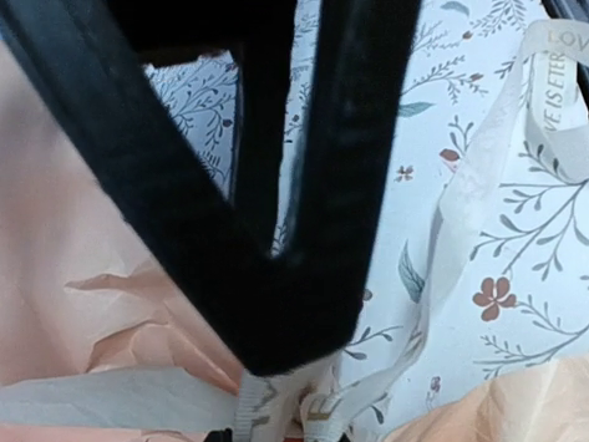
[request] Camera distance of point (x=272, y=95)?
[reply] 3.6 in
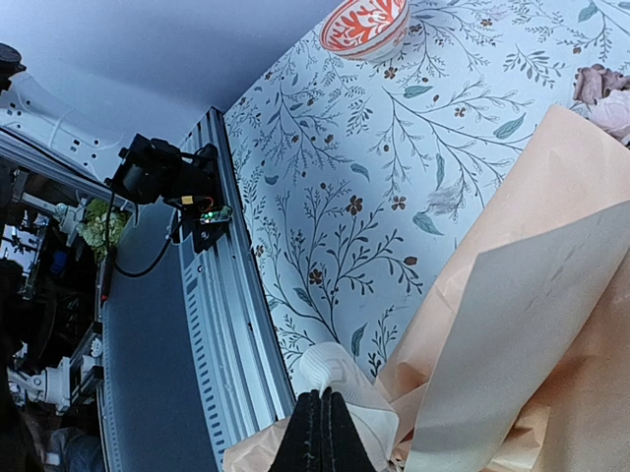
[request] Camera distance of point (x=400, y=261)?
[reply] 10.5 in
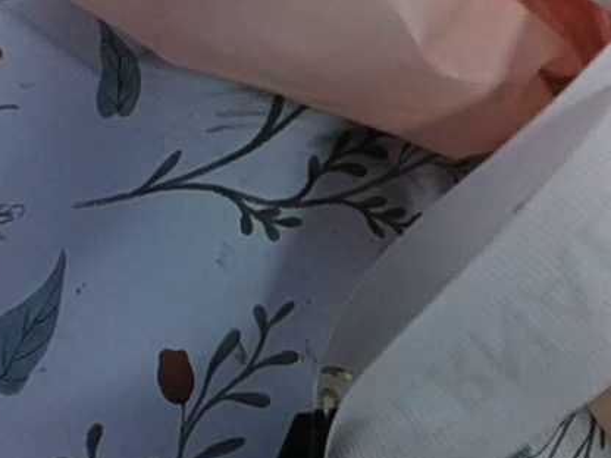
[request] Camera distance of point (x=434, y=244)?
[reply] 2.5 in
